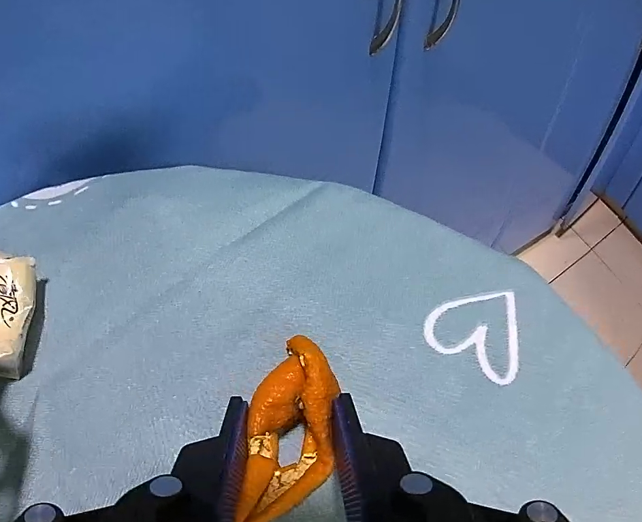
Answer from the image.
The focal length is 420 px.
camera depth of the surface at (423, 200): 20.6 in
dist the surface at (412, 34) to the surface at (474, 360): 11.3 in
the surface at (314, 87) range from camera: 12.1 in
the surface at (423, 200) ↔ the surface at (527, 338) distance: 15.1 in
